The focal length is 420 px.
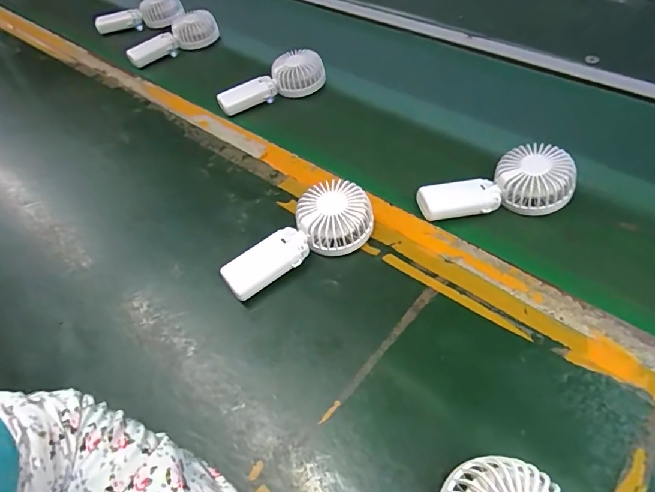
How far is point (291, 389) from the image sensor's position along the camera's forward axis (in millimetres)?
395

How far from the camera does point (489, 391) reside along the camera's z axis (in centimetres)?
37.7

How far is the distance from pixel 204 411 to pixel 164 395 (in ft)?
0.147

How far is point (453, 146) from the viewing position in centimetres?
67.0

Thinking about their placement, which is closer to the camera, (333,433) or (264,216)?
(333,433)

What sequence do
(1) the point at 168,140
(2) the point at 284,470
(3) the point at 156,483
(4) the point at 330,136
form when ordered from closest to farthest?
(3) the point at 156,483, (2) the point at 284,470, (1) the point at 168,140, (4) the point at 330,136

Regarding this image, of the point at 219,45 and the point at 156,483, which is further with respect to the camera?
the point at 219,45

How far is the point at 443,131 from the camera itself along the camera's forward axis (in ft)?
2.217

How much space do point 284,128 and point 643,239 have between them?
0.536 metres

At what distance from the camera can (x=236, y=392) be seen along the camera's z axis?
1.298 ft

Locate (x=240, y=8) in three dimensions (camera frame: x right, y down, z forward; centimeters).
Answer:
(-19.4, -52.8, 94.3)

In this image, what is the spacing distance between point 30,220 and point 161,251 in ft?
0.641

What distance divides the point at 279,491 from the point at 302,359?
0.374 ft

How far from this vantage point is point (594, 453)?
340 mm

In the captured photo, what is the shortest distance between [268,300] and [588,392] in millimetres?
314

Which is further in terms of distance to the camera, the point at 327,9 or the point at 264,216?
the point at 327,9

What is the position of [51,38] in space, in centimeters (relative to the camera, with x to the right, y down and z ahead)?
(-57.3, -43.0, 88.0)

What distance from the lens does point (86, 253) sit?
20.44 inches

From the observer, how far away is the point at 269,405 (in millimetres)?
387

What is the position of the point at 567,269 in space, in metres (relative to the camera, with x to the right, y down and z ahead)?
(0.273, 0.027, 0.482)

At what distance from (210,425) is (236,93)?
51.4cm

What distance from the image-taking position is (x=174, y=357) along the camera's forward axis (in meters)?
0.420

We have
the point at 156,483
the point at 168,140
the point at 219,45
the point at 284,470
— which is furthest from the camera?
the point at 219,45
